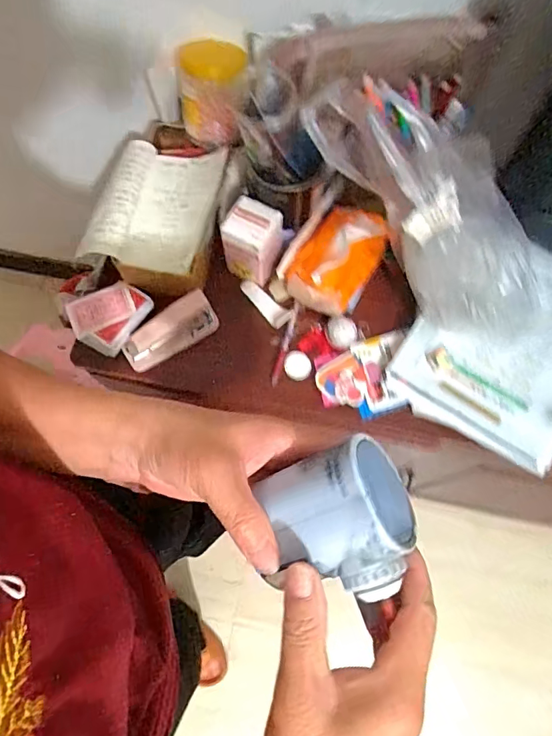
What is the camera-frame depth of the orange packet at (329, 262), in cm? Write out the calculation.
Edges: (365, 211), (307, 308)
Actual span parallel to the image plane: about 14.5 cm
Span in the image = sqrt((365 - 307)^2 + (308 - 211)^2) = 113 px
Focal length: about 470 px
Distance = focal length * actual span / span in the image = 470 * 14.5 / 113 = 60.3 cm
